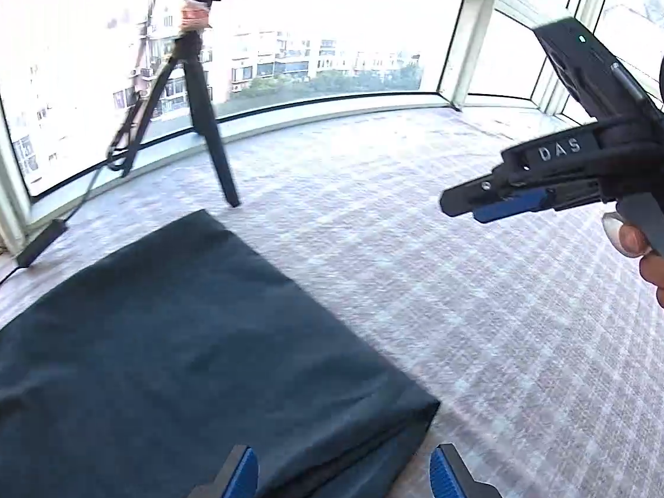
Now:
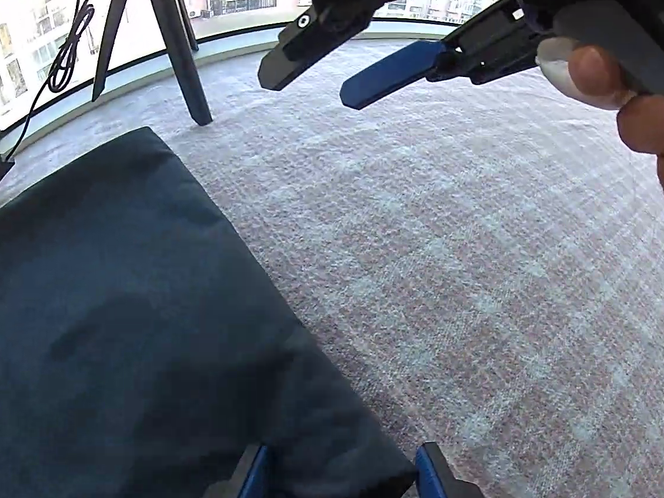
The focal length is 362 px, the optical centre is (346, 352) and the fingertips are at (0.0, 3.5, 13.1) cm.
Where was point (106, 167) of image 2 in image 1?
[180, 240]
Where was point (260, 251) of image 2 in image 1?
[315, 299]
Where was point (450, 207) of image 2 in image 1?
[422, 261]
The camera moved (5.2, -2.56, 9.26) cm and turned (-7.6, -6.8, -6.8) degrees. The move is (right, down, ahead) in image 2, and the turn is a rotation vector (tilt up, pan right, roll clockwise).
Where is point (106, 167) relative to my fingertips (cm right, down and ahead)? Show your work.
In image 1: (180, 240)
Lens distortion: too large to triangulate
Depth by eye ≈ 15.5 cm
Right of the camera ≈ -14.0 cm
Down from the camera ≈ -10.7 cm
Offset = (right, down, depth) − fingertips = (-14.0, -10.7, 15.5) − (0.0, 3.5, 13.1) = (-14.0, -14.2, 2.4) cm
Is that point where the fingertips would close? no
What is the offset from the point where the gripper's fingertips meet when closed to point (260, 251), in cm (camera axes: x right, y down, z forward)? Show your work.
In image 1: (315, 299)
Lens distortion: small
Without the rotation = (315, 299) rotated by (7.6, 6.8, 6.8) degrees = (367, 248)
Shift in x = 367 − 260 = 107 px
Pixels from centre = 367 − 346 = 21 px
Depth = (focal length × move right − pixels from centre × move ahead) / shift = (362 × 5.2 − 21 × 9.26) / 107 = (1882.4 − 194.46) / 107 = 1687.94 / 107 = 15.8 cm
Right of the camera ≈ -4.0 cm
Down from the camera ≈ -4.6 cm
Offset = (right, down, depth) − fingertips = (-4.0, -4.6, 15.8) − (0.0, 3.5, 13.1) = (-4.0, -8.1, 2.7) cm
Is that point where the fingertips would close? no
